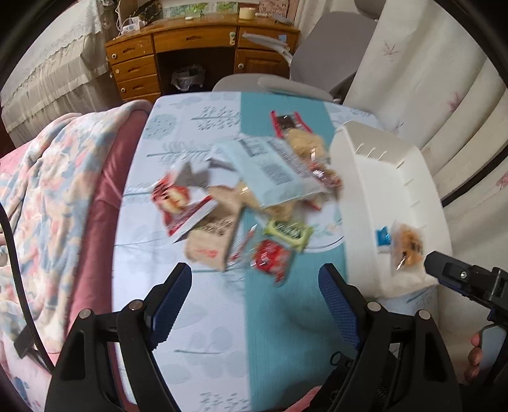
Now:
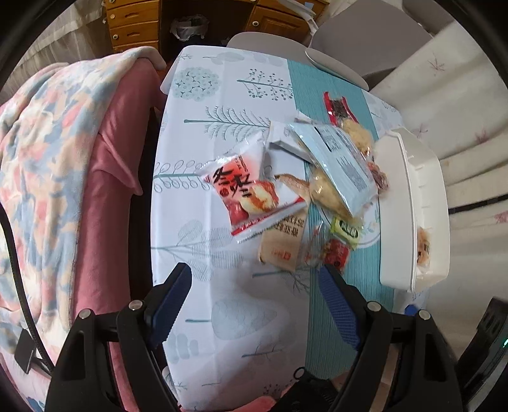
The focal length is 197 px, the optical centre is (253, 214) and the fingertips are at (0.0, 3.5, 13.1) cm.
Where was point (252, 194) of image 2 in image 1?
[169, 197]
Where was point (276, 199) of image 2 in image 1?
[188, 199]
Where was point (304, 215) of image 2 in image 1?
[233, 218]
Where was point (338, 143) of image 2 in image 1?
[265, 149]
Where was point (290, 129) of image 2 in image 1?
[219, 147]
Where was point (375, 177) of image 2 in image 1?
[317, 175]
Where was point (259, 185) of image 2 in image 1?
[173, 188]
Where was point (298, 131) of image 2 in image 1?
[223, 146]
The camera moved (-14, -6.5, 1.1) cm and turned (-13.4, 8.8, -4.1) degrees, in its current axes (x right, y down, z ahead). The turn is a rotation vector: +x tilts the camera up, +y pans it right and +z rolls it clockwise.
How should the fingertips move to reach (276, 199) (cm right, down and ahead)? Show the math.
Same point in image 1: (188, 199)
Lens distortion: small
Without the rotation = (188, 199) rotated by (13.4, -8.8, 4.1) degrees = (151, 142)
Parallax in x = 151 − 276 = -125 px
Pixels from centre = 151 − 253 = -102 px
Depth = (focal length × move right − pixels from centre × move ahead) ÷ parallax = (197 × (-14) − (-102) × 1.1) ÷ (-125) = (-2758 − (-112.2)) ÷ (-125) = -2645.8 ÷ (-125) = 21.2 cm
Right of the camera = (x − centre x) × depth ÷ focal length = (276 − 253) × 21.2 ÷ 197 = 2.5 cm
Down from the camera = (y − centre y) × depth ÷ focal length = (199 − 214) × 21.2 ÷ 197 = -1.6 cm
From the fingertips = (right, down, depth) − fingertips = (2.5, -1.6, 21.2) − (0.0, 3.5, 13.1) = (2.5, -5.1, 8.1) cm
Between the fingers? no
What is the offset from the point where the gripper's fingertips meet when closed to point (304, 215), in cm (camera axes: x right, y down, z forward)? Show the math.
Same point in image 1: (233, 218)
Lens distortion: small
Without the rotation = (233, 218) rotated by (13.4, -8.8, 4.1) degrees = (202, 168)
Parallax in x = 202 − 304 = -102 px
Pixels from centre = 202 − 253 = -51 px
Depth = (focal length × move right − pixels from centre × move ahead) ÷ parallax = (197 × (-14) − (-51) × 1.1) ÷ (-102) = (-2758 − (-56.1)) ÷ (-102) = -2701.9 ÷ (-102) = 26.5 cm
Right of the camera ≈ 7.1 cm
Down from the camera ≈ 0.1 cm
From the fingertips = (right, down, depth) − fingertips = (7.1, 0.1, 26.5) − (0.0, 3.5, 13.1) = (7.1, -3.4, 13.4) cm
Between the fingers? no
